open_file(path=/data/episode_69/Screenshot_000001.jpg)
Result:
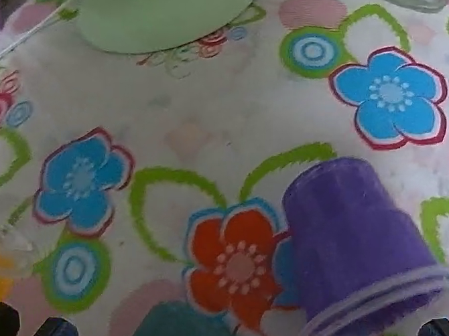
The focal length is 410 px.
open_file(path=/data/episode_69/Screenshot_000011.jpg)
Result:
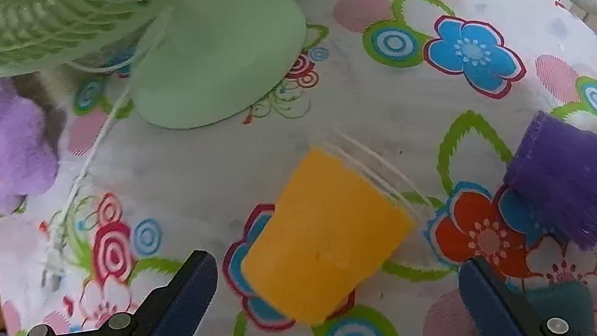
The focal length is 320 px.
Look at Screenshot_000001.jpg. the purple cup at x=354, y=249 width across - 2.3 in
